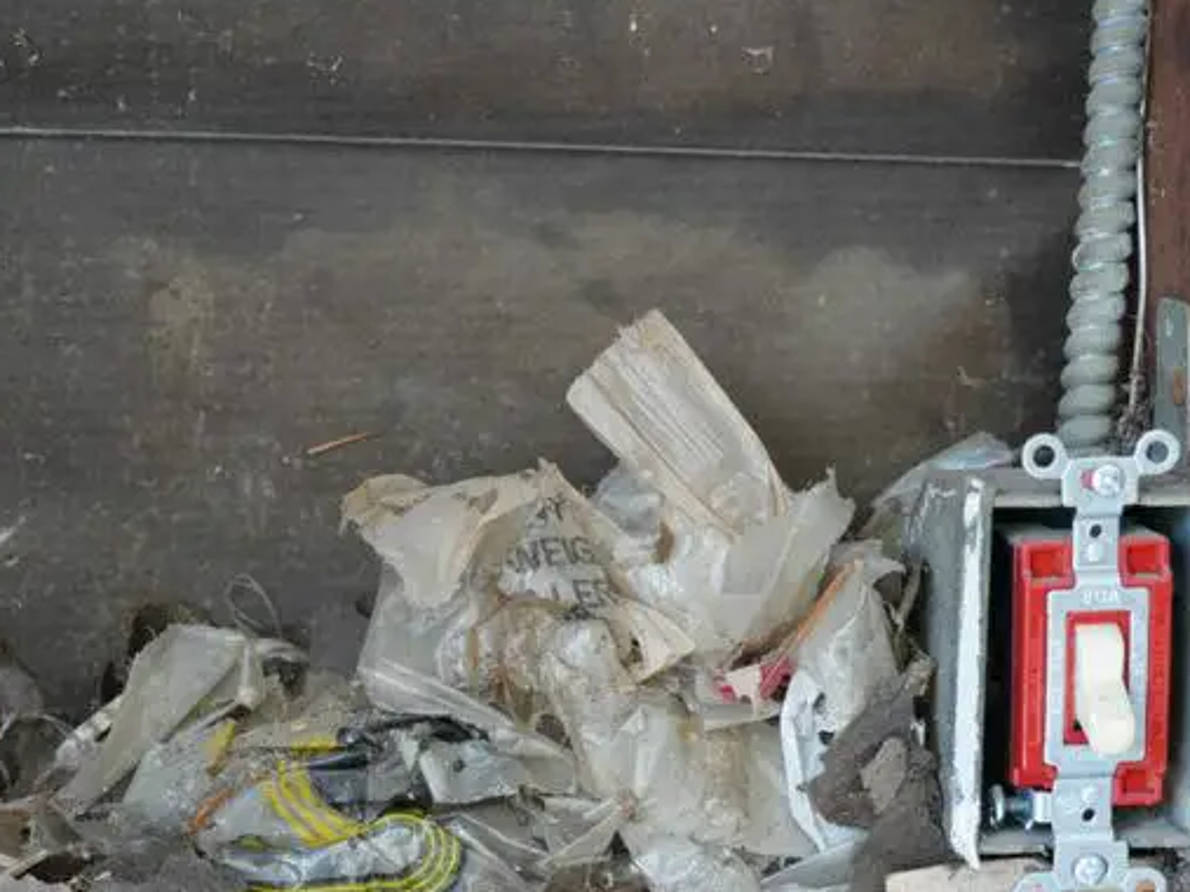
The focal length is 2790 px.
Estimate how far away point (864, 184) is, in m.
0.677
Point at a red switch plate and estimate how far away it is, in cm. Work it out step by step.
Pixel: (1029, 658)
Edges: (1066, 534), (1116, 806)
Span in the image = sqrt((1116 - 1066)**2 + (806 - 534)**2) = 277 px
Physical span ~ 6.1 cm
Depth = focal length * physical span / span in the image = 2790 * 6.1 / 277 = 61.4 cm
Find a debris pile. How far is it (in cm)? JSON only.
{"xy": [400, 796], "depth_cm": 65.7}
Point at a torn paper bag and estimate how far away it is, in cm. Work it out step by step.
Pixel: (679, 428)
Edges: (606, 350), (763, 519)
Span in the image = sqrt((763 - 606)**2 + (519 - 350)**2) = 231 px
Physical span ~ 5.5 cm
Depth = focal length * physical span / span in the image = 2790 * 5.5 / 231 = 66.4 cm
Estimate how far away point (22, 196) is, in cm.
67.1
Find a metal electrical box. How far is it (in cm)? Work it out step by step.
Pixel: (1031, 639)
Edges: (1050, 437), (1076, 886)
Span in the image = sqrt((1076 - 1050)**2 + (886 - 437)**2) = 450 px
Physical span ~ 9.9 cm
Depth = focal length * physical span / span in the image = 2790 * 9.9 / 450 = 61.4 cm
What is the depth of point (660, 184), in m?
0.675
